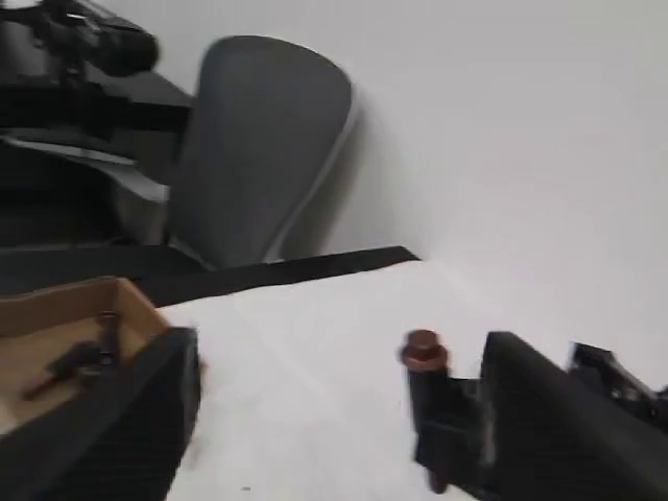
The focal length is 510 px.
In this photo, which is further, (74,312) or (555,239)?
(555,239)

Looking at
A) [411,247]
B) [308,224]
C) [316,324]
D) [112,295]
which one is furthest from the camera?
[308,224]

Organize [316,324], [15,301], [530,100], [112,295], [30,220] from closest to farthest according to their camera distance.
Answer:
[15,301]
[112,295]
[316,324]
[530,100]
[30,220]

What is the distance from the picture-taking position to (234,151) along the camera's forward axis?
1.067 m

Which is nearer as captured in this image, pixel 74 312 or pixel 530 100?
pixel 74 312

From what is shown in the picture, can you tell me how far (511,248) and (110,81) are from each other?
3.543 feet

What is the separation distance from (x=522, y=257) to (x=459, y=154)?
18.3cm

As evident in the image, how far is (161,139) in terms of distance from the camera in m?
1.343

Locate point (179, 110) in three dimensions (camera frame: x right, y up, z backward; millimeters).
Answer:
(-398, 302, -1321)

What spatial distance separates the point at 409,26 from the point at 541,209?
359mm

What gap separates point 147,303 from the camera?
511mm

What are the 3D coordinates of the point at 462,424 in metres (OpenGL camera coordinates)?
(0.048, -0.074, -0.196)

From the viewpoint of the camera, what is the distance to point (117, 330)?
0.509 m

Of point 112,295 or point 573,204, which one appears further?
point 573,204

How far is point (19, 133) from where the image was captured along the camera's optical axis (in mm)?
1106

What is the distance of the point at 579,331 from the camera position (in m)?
0.702

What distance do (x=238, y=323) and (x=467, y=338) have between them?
0.298 meters

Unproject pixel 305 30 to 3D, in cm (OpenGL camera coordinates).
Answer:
(-5.8, 38.6, -101.2)

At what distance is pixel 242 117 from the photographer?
106.0 centimetres

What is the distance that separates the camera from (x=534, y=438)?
3.72 inches

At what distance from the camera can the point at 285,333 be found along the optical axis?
58.8 centimetres

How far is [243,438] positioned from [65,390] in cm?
15.6

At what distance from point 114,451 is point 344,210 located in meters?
0.942
